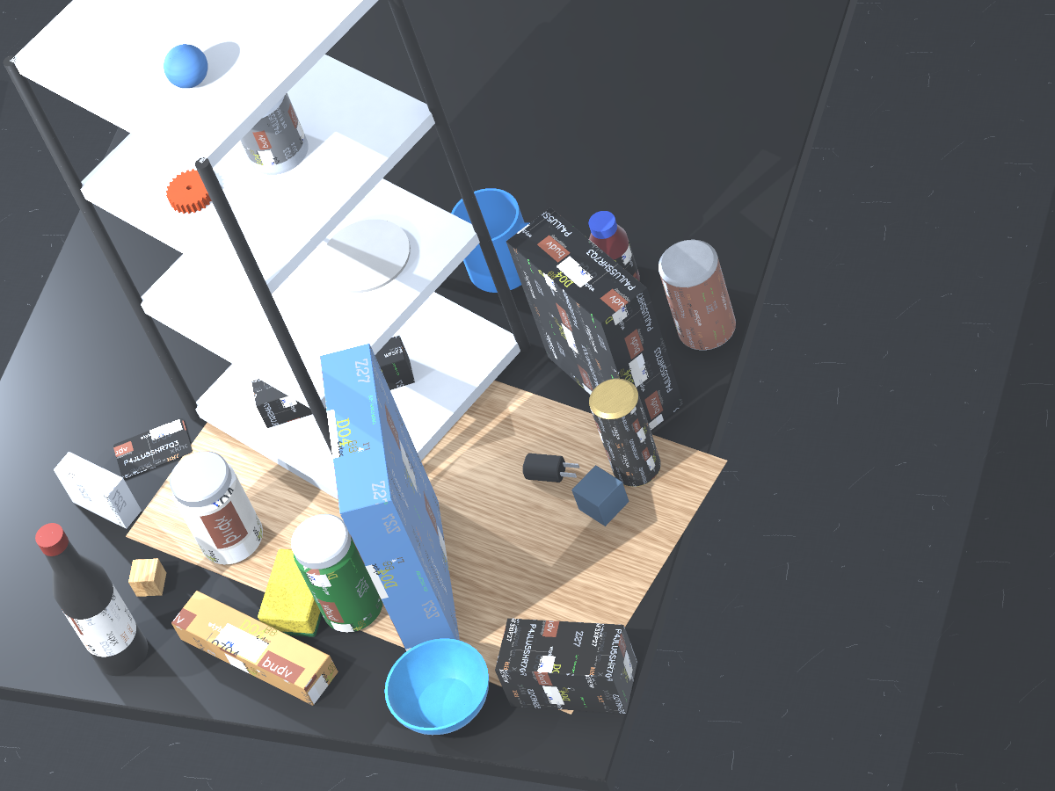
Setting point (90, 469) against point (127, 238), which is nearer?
point (90, 469)

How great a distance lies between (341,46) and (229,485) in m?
0.753

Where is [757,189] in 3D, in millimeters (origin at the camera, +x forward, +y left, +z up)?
(3568, -265, 238)

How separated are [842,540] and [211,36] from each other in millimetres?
1581

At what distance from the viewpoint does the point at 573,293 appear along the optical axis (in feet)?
10.696

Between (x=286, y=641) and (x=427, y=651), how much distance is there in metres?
0.159

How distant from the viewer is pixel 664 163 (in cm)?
362.4

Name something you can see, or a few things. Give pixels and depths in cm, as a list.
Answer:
- ball [185, 66]: 297.3 cm
- card [152, 448]: 353.8 cm

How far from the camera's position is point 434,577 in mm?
3215

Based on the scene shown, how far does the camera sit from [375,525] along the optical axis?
10.099ft

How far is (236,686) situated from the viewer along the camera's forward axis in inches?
130.52

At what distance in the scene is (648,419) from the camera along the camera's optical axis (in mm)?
3379

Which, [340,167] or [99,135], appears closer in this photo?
[340,167]

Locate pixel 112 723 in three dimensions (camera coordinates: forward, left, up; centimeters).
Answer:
(441.2, 59.1, -46.8)

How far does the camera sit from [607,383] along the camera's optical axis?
3.274m

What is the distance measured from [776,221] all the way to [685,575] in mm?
929

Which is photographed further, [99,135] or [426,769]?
[99,135]

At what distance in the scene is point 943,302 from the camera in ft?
14.848
